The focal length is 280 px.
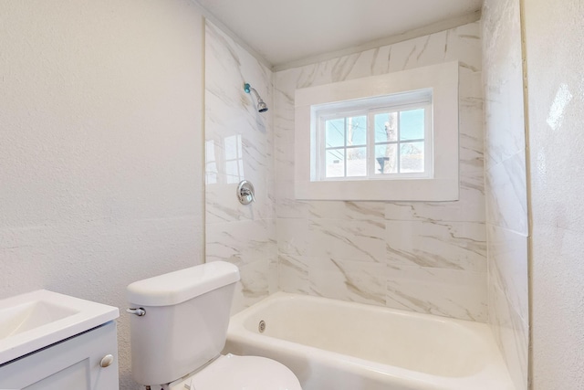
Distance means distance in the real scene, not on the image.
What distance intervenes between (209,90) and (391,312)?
5.96ft

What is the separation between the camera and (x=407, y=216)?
1.86 metres

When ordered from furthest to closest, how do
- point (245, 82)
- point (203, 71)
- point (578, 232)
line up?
point (245, 82) > point (203, 71) > point (578, 232)

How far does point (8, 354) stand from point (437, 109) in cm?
210

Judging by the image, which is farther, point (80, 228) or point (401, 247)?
point (401, 247)

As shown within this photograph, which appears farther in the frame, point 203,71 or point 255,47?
point 255,47

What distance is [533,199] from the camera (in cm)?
89

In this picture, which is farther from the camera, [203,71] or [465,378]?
[203,71]

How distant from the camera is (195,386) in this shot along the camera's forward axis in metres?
1.06

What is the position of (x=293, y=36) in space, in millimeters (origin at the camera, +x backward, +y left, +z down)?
(-1918, -9, -1077)

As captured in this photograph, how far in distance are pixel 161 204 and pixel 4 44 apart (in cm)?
76

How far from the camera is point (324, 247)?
2.11 meters

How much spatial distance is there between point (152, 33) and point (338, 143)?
142 cm

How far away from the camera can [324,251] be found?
6.93 ft

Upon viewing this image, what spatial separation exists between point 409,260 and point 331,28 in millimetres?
1601

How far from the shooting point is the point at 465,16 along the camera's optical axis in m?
1.71

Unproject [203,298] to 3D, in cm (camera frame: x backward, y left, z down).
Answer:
(-117, 37, 43)

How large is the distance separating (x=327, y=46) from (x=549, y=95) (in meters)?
1.58

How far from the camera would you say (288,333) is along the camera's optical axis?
6.59 ft

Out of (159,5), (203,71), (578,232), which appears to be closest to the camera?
(578,232)

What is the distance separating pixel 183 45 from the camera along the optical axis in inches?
59.8

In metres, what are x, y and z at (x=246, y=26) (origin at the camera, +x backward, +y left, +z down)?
(-1.80, 0.29, -1.08)

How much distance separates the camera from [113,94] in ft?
3.86
